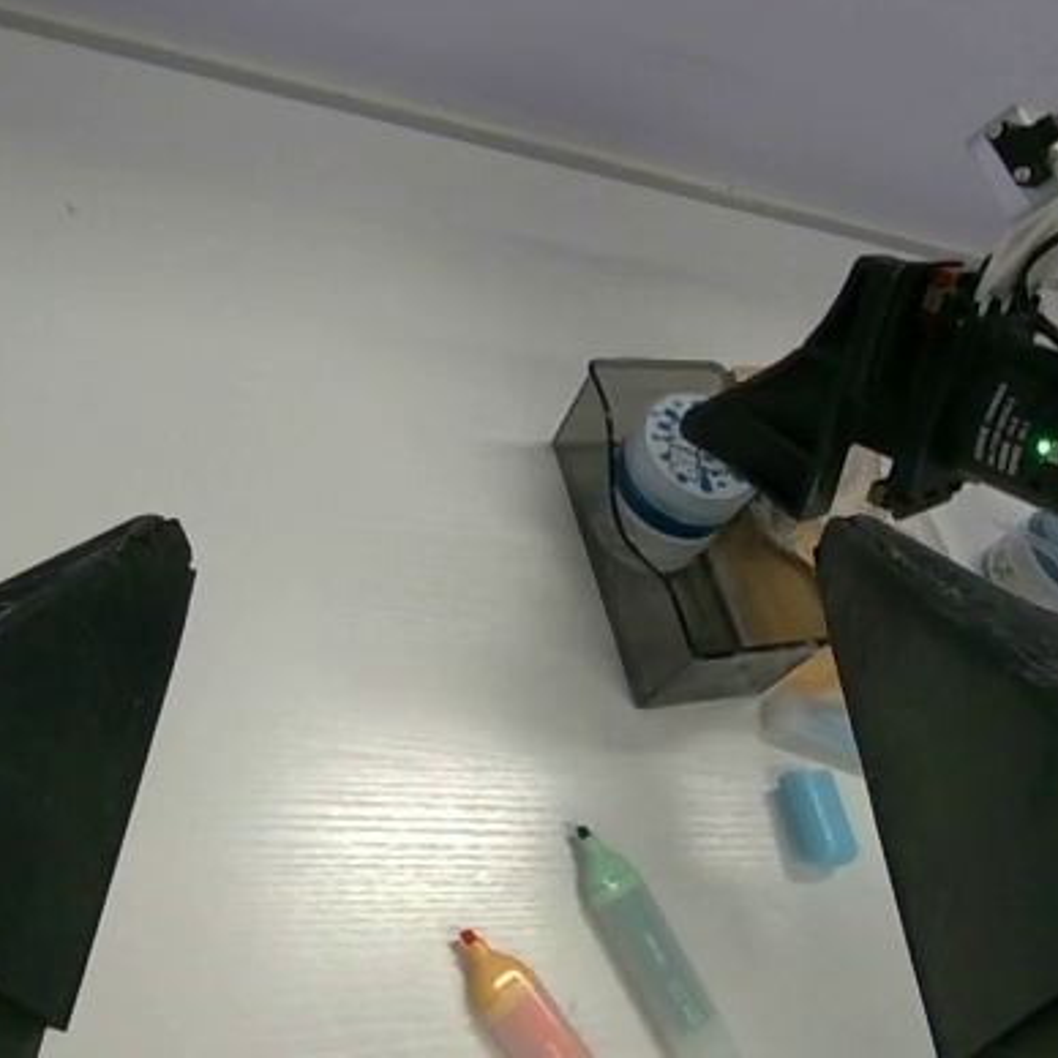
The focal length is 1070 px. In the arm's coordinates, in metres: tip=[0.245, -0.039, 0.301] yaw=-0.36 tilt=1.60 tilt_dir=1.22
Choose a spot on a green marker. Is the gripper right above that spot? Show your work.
Green marker: pixel (639, 942)
Where the gripper would land: (236, 1001)
Offset right in the image ≈ 0.148 m
Offset up in the image ≈ 0.030 m
Image right, in the arm's axes = (cos(yaw), sin(yaw)) = (cos(-0.36), sin(-0.36)) = (0.936, -0.352)
Image up, in the arm's axes = (-sin(yaw), cos(yaw)) = (0.352, 0.936)
Move = offset right × image right + offset up × image up = 0.148 × (0.936, -0.352) + 0.030 × (0.352, 0.936) = (0.149, -0.024) m
New position = tip + move = (0.245, -0.039) + (0.149, -0.024) = (0.394, -0.063) m
Distance to move = √(0.149² + (-0.024)²) = 0.151 m
Lined up (within 0.02 m)? 0.151 ≥ 0.02, so no
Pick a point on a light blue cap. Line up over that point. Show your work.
Light blue cap: pixel (816, 819)
Where the gripper would land: (236, 1001)
Offset right in the image ≈ 0.233 m
Offset up in the image ≈ 0.085 m
Image right, in the arm's axes = (cos(yaw), sin(yaw)) = (cos(-0.36), sin(-0.36)) = (0.936, -0.352)
Image up, in the arm's axes = (-sin(yaw), cos(yaw)) = (0.352, 0.936)
Move = offset right × image right + offset up × image up = 0.233 × (0.936, -0.352) + 0.085 × (0.352, 0.936) = (0.248, -0.002) m
New position = tip + move = (0.245, -0.039) + (0.248, -0.002) = (0.493, -0.041) m
Distance to move = √(0.248² + (-0.002)²) = 0.248 m
Lined up before moving (within 0.02 m)? 0.248 ≥ 0.02, so no
